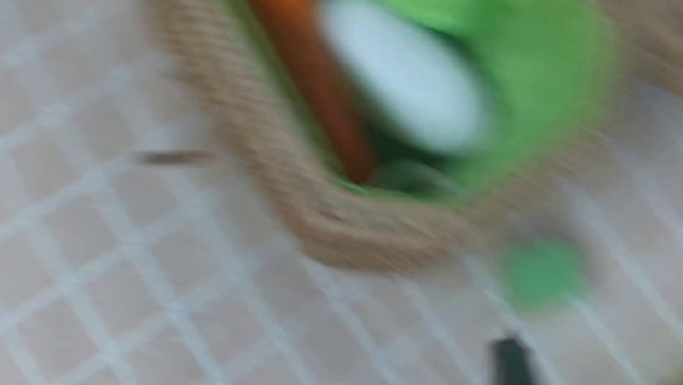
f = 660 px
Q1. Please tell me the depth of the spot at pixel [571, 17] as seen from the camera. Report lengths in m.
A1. 0.309 m.

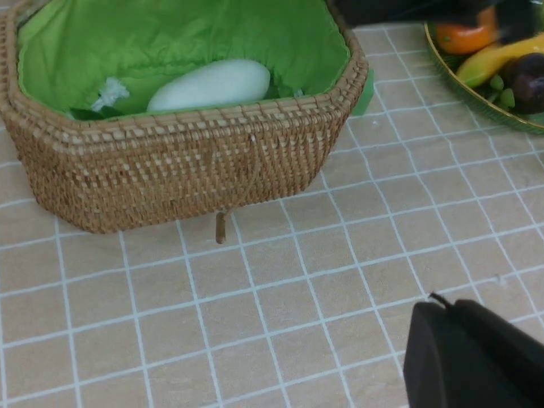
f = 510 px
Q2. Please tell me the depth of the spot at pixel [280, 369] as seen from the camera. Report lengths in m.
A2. 0.396 m.

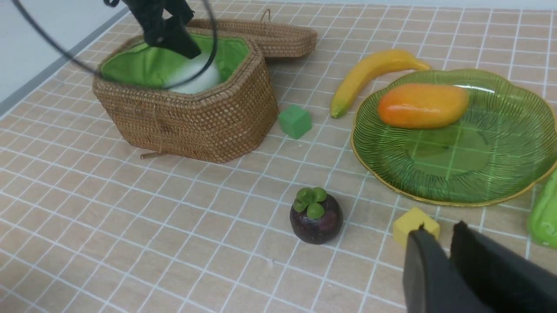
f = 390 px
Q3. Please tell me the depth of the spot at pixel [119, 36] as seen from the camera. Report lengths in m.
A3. 0.986 m.

